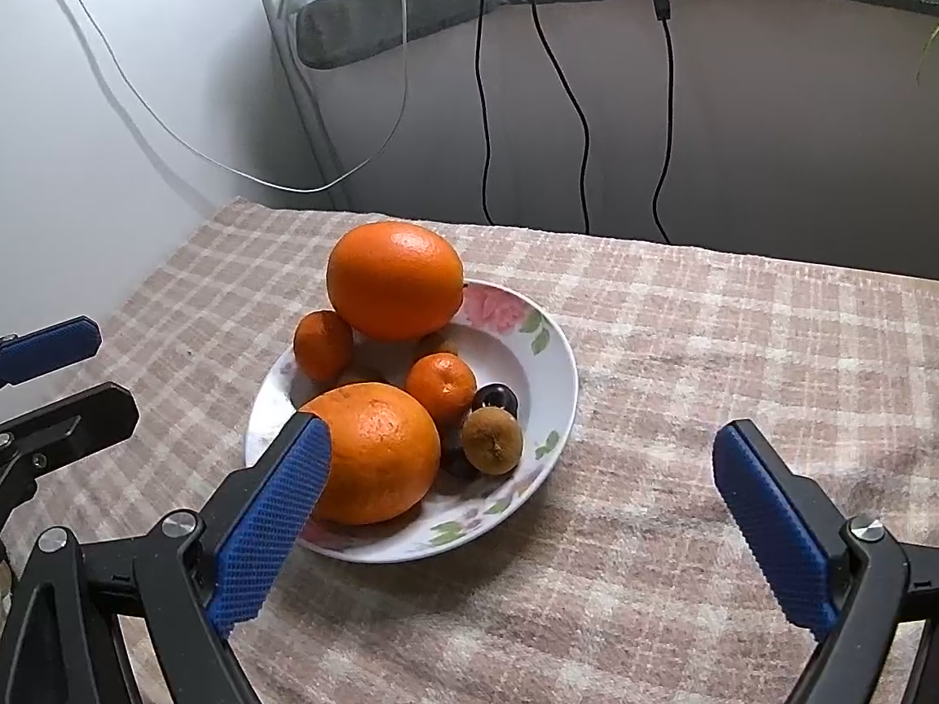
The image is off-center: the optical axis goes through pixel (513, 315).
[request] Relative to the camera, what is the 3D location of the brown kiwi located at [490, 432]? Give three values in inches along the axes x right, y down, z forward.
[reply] (-0.5, 2.5, 8.1)
